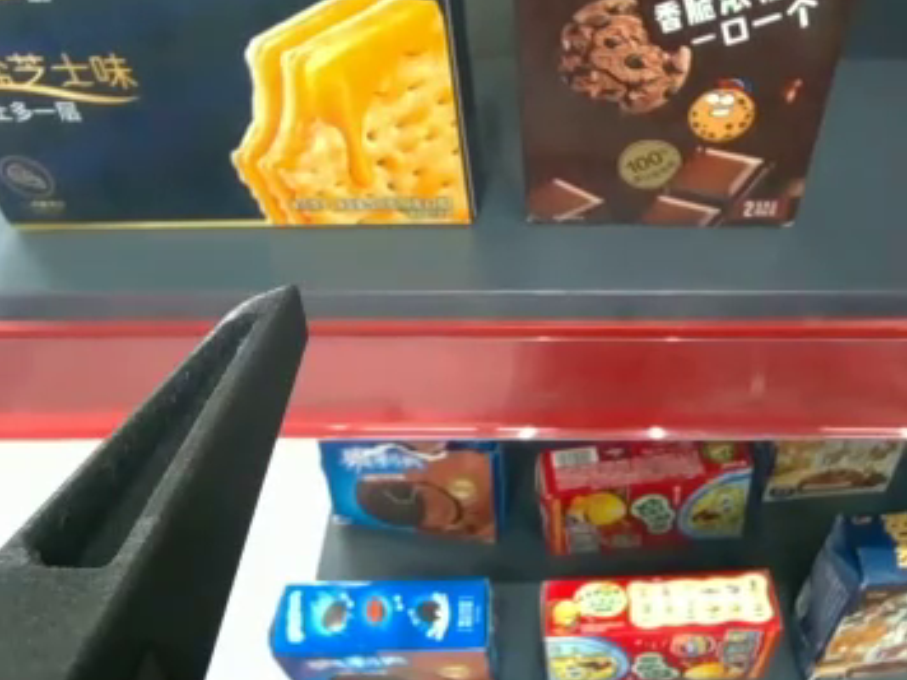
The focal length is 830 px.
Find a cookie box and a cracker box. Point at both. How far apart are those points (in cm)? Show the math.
Cookie box: pixel (375, 640), depth: about 53.1 cm
Cracker box: pixel (671, 627), depth: about 53.3 cm
Gap across the image: about 19.0 cm
Depth gap = 53.3 - 53.1 = 0.2 cm
Straight-line distance = sqrt(gap across the image^2 + depth gap^2) = sqrt(19.0^2 + 0.2^2) = 19.0 cm
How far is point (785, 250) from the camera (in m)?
0.278
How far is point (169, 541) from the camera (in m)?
0.085
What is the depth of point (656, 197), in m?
0.280
